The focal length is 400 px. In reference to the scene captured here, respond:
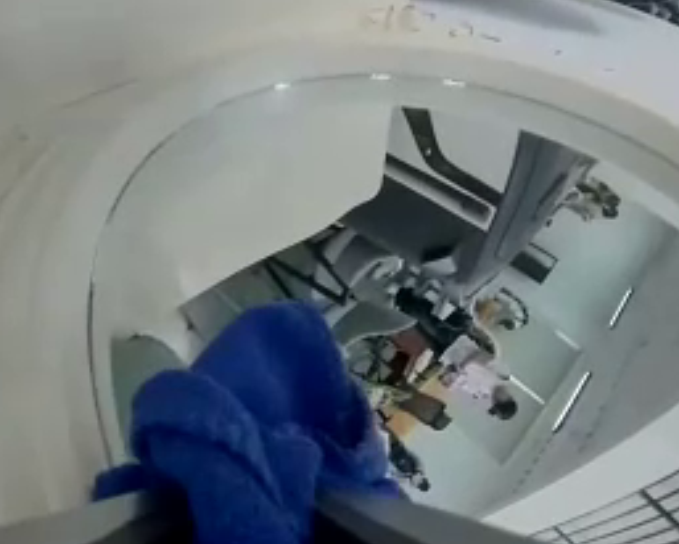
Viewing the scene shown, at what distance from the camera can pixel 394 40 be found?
1.221 ft

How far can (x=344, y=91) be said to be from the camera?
0.379 m

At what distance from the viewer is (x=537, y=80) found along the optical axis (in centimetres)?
35.1

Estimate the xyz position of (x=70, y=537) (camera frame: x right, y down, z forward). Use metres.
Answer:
(-0.050, 0.052, 0.057)

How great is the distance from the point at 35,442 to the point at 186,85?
29.2 cm

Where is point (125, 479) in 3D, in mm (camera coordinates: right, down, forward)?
(-53, 54, 85)

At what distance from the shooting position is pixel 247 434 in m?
0.088

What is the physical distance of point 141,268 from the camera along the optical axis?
1.975 feet

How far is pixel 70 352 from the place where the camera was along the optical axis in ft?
0.389

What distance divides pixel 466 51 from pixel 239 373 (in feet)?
1.244

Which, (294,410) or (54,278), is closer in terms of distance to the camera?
(294,410)

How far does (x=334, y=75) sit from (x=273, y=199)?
408 mm

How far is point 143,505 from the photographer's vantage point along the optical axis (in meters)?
0.075

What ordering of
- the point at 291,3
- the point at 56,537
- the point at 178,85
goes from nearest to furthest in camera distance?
the point at 56,537 < the point at 178,85 < the point at 291,3

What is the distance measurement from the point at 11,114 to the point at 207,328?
6.094 feet

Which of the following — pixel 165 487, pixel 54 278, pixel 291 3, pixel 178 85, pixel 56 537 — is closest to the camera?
pixel 56 537

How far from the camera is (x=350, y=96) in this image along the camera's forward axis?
0.383m

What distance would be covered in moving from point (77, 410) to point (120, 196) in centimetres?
15.6

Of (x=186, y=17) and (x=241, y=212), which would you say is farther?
(x=241, y=212)

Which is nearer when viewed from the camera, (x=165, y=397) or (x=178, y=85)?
(x=165, y=397)

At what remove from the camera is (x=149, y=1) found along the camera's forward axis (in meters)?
0.307

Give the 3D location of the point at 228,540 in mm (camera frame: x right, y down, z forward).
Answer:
(-22, 58, 74)

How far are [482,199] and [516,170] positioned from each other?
116mm
